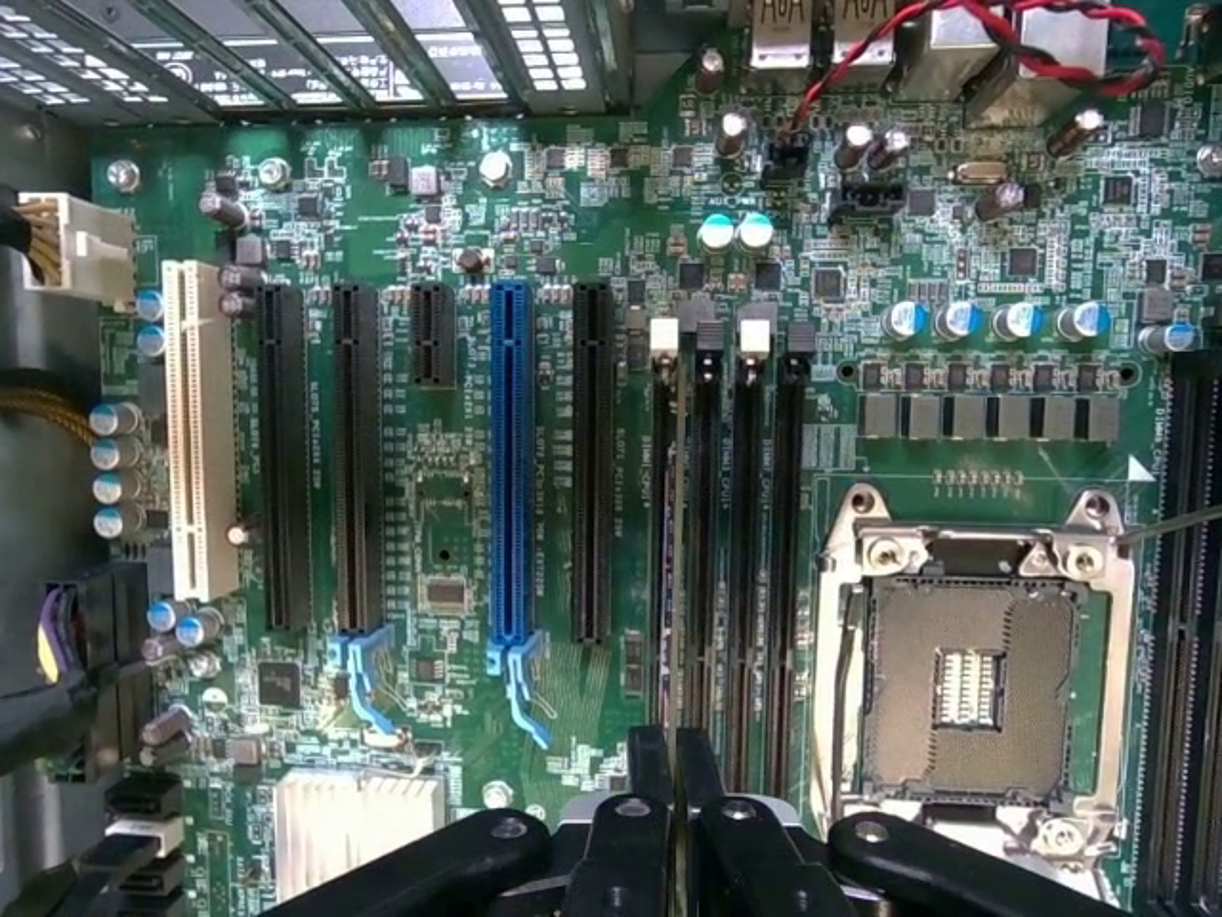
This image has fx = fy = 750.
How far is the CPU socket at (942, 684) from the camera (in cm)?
18.8
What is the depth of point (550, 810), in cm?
20.4
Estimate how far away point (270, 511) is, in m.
0.192
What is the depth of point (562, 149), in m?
0.188
